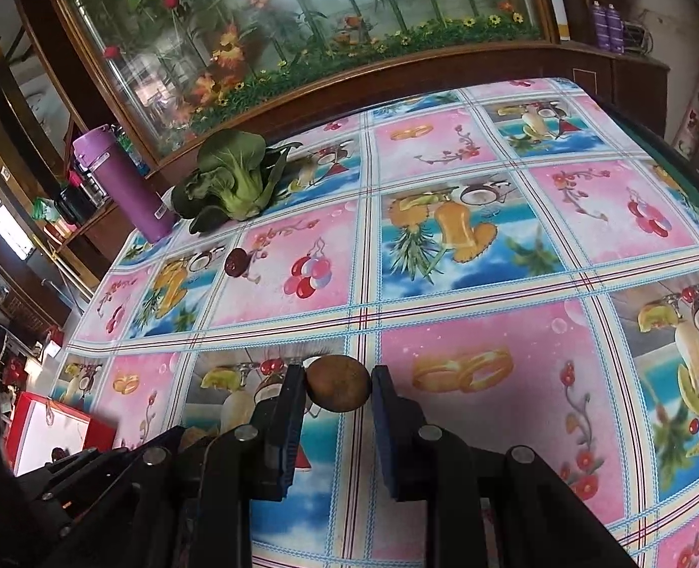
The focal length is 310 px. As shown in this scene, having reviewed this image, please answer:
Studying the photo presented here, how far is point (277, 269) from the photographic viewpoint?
0.26m

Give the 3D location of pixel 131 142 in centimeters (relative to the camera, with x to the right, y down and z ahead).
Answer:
(-97.6, -65.3, 103.9)

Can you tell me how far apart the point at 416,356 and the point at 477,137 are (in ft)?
0.86

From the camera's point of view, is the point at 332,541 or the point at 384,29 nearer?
the point at 332,541

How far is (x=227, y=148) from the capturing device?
0.30 meters

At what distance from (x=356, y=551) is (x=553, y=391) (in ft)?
0.40

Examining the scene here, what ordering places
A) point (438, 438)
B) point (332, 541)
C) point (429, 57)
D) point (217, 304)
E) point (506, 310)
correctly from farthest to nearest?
point (429, 57), point (217, 304), point (506, 310), point (332, 541), point (438, 438)

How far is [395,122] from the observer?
1.190 ft

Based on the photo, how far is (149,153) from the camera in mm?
1122

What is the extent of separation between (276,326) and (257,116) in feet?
3.57

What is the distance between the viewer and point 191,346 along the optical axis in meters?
0.23

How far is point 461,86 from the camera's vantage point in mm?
916

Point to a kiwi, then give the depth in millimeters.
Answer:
[339,384], 115 millimeters

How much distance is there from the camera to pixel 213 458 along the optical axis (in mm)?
64

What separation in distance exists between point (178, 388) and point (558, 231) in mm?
305

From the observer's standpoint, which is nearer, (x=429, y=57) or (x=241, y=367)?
(x=241, y=367)

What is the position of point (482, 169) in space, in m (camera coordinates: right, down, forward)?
(0.124, -0.107, 0.257)

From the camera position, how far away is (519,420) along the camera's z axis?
12.1cm
